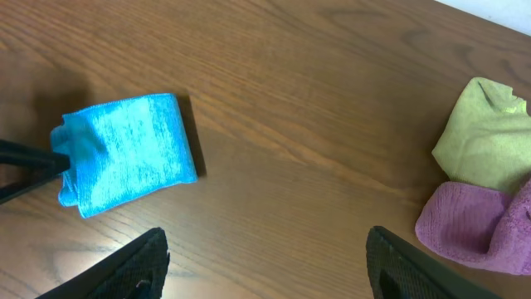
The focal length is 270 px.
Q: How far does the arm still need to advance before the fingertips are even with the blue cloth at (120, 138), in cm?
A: 22.2
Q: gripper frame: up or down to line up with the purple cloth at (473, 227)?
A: down
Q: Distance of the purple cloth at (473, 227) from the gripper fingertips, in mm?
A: 380
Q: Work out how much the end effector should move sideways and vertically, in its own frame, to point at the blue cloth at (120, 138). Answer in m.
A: left 0.171; down 0.050
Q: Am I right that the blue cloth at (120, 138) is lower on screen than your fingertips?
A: no
